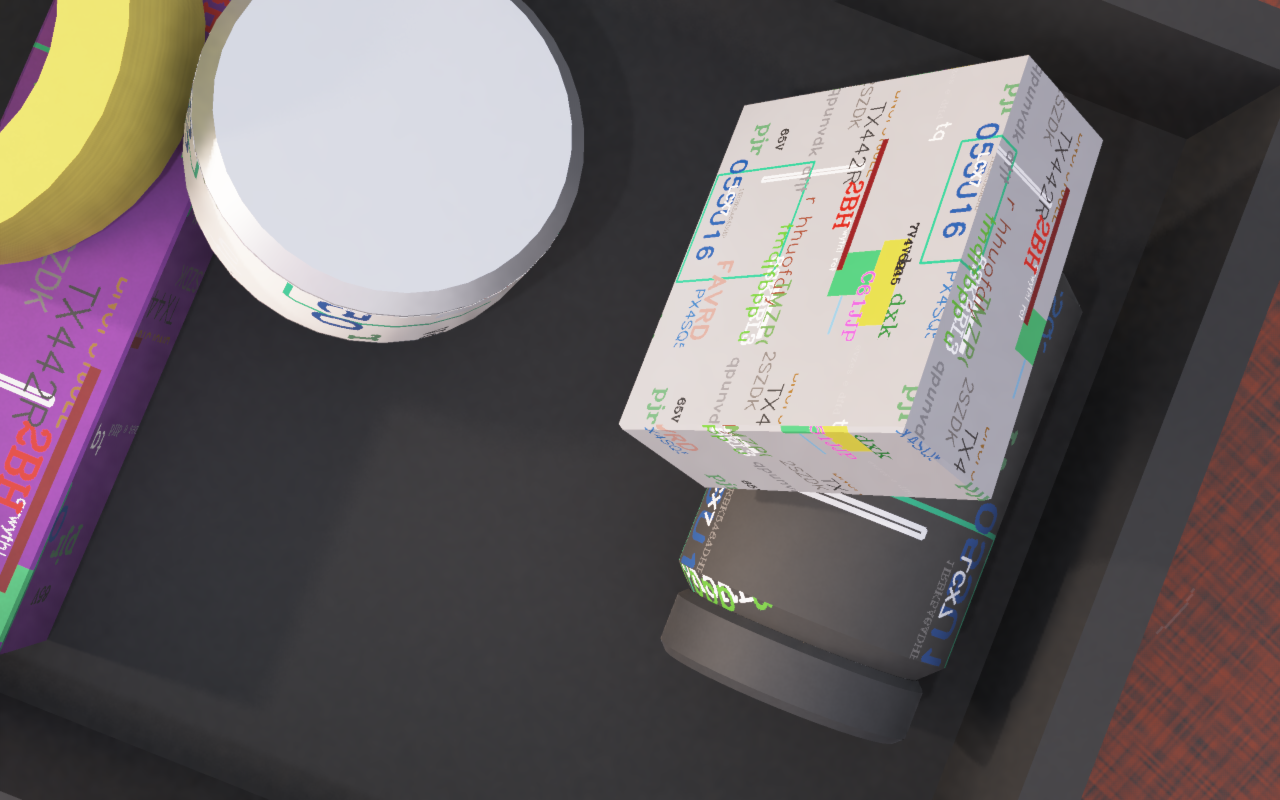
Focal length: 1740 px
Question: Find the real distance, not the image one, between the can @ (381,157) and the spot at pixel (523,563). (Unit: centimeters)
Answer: 11.4

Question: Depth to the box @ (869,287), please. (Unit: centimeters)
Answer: 32.2

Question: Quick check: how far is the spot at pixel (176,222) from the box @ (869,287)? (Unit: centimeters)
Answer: 16.8

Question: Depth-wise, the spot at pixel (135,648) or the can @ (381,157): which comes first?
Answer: can @ (381,157)

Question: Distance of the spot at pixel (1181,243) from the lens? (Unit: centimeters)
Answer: 40.0

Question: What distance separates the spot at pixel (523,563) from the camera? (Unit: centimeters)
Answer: 43.0

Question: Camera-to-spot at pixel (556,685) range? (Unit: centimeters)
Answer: 42.9

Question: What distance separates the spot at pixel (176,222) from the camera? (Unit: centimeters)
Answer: 39.8

